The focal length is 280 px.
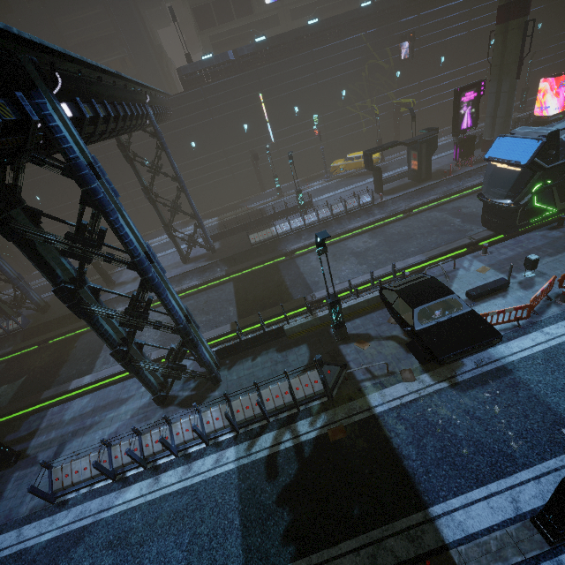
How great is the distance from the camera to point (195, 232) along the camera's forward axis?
2372cm

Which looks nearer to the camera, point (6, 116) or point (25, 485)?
point (6, 116)

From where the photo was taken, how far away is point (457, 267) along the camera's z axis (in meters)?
14.5

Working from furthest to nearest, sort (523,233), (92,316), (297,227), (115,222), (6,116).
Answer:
1. (297,227)
2. (523,233)
3. (92,316)
4. (115,222)
5. (6,116)

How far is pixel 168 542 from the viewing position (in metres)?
8.39

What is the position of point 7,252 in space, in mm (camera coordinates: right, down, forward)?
(-31120, -3347, 31969)

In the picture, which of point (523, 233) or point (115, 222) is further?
point (523, 233)

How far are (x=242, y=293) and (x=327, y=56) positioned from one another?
27.7 m

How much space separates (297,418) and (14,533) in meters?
10.6

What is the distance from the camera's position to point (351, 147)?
3519 cm

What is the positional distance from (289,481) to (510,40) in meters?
31.1

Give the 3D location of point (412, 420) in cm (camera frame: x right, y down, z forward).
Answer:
(427, 453, 926)

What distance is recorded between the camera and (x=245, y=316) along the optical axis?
17.9 meters

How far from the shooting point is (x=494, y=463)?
7.81 metres

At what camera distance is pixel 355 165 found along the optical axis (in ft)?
97.2

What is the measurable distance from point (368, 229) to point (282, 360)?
1397 cm

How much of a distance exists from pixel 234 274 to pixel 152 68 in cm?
3595

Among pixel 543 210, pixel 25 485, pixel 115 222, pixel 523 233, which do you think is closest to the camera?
pixel 115 222

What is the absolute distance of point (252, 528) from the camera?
8.11m

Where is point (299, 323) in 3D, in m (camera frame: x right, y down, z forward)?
(0.80, 1.92, 13.20)

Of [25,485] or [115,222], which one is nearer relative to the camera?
[115,222]

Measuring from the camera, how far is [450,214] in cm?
2095

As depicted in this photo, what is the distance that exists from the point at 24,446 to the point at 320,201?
26.0 meters
